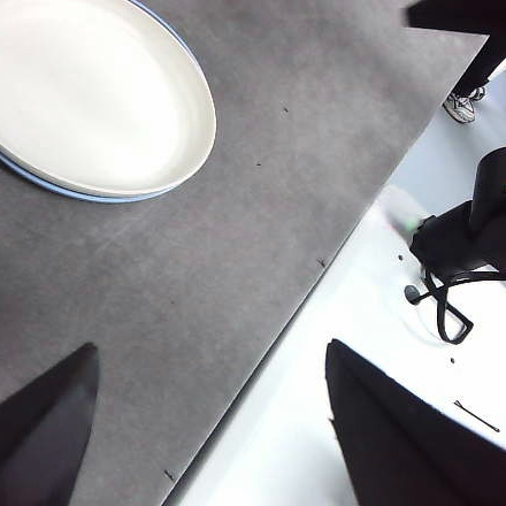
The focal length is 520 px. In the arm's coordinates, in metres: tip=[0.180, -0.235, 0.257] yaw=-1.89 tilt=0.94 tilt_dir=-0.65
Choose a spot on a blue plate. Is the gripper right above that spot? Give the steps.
Blue plate: pixel (28, 173)
Spot straight below the gripper: (56, 458)
Error right in the image ≈ -0.048 m
Error up in the image ≈ 0.177 m
Image right, in the arm's axes = (cos(yaw), sin(yaw)) = (cos(-1.89), sin(-1.89)) = (-0.314, -0.949)
Image up, in the arm's axes = (-sin(yaw), cos(yaw)) = (0.949, -0.314)
Move = error right × image right + error up × image up = -0.048 × (-0.314, -0.949) + 0.177 × (0.949, -0.314) = (0.183, -0.010) m
New position = tip + move = (0.180, -0.235) + (0.183, -0.010) = (0.363, -0.245) m
Distance to move = √(0.183² + (-0.010)²) = 0.183 m
Lined up (within 0.02 m)? 0.183 ≥ 0.02, so no
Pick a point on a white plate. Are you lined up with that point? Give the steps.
White plate: pixel (77, 83)
Spot straight below the gripper: (56, 458)
Error right in the image ≈ -0.025 m, ignoring height (the point only appears right of the landing spot because of the viewpoint)
Error up in the image ≈ 0.273 m
Image right, in the arm's axes = (cos(yaw), sin(yaw)) = (cos(-1.89), sin(-1.89)) = (-0.314, -0.949)
Image up, in the arm's axes = (-sin(yaw), cos(yaw)) = (0.949, -0.314)
Move = error right × image right + error up × image up = -0.025 × (-0.314, -0.949) + 0.273 × (0.949, -0.314) = (0.267, -0.062) m
New position = tip + move = (0.180, -0.235) + (0.267, -0.062) = (0.447, -0.297) m
Distance to move = √(0.267² + (-0.062)²) = 0.274 m
Lined up (within 0.02 m)? 0.274 ≥ 0.02, so no
